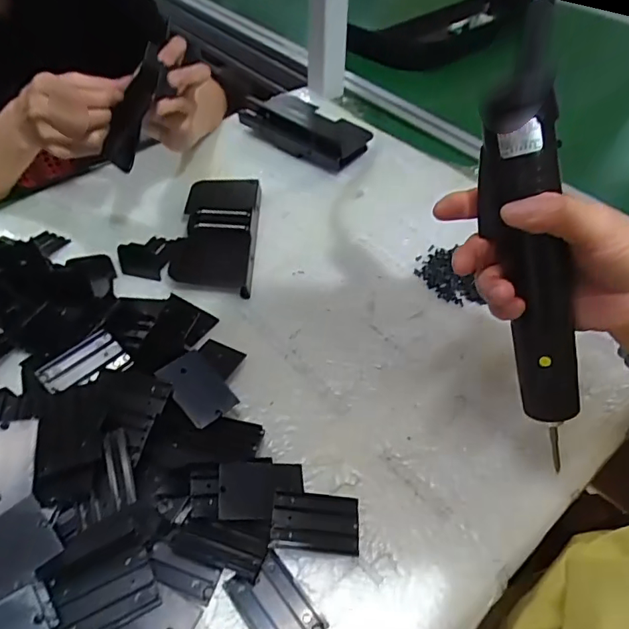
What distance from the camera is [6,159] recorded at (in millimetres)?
515

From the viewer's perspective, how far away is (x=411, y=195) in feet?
1.821

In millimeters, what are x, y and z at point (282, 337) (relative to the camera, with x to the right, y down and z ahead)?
(-26, 19, 422)

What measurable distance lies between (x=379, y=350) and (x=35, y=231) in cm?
37.6

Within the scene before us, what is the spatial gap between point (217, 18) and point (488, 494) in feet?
2.917

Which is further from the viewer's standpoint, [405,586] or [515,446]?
[515,446]

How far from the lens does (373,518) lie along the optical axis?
0.325 metres

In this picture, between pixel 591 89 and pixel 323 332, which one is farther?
pixel 591 89

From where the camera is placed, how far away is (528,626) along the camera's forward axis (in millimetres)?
328

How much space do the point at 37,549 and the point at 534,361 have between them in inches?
12.08

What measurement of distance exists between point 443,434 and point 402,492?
5.6cm

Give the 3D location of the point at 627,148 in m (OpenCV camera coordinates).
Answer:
(0.519, -0.275, 0.833)

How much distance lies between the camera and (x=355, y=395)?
388mm

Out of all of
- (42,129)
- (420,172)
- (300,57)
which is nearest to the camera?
(42,129)

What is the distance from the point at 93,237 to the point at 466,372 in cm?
38.8

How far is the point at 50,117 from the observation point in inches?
15.97

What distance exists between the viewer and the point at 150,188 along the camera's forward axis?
23.47 inches

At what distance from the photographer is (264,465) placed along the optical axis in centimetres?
33.3

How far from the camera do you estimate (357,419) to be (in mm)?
375

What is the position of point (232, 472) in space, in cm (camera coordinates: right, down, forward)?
(-5.3, 10.2, 32.4)

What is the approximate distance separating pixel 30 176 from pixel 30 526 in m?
0.612

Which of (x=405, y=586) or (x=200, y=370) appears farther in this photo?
(x=200, y=370)

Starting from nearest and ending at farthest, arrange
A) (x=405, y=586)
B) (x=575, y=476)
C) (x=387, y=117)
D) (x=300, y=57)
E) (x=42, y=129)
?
(x=405, y=586) < (x=575, y=476) < (x=42, y=129) < (x=387, y=117) < (x=300, y=57)
